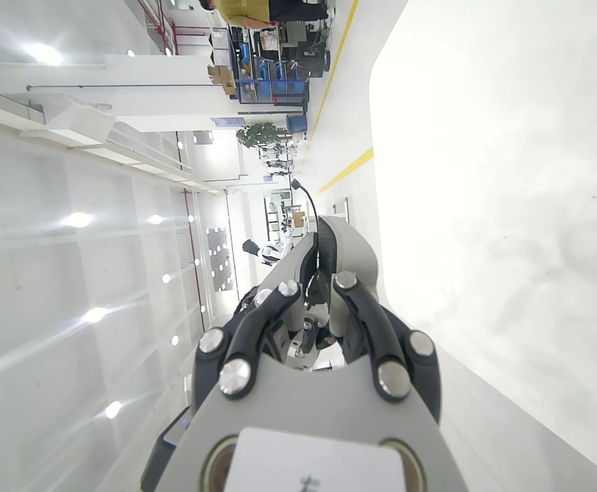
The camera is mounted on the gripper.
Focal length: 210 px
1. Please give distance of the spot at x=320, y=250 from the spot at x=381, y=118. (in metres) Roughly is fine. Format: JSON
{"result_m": 0.5}
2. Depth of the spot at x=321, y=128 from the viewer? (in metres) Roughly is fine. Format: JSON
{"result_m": 3.8}
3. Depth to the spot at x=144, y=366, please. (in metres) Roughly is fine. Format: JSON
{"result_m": 4.4}
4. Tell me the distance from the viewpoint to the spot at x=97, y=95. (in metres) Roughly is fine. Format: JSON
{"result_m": 3.8}
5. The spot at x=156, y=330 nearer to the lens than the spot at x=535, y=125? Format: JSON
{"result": false}
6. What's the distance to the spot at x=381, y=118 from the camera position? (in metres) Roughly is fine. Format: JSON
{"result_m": 0.5}
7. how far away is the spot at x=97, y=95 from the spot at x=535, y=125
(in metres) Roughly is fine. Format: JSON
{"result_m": 6.0}
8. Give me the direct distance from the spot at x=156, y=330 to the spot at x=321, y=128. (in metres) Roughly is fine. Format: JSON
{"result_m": 5.8}
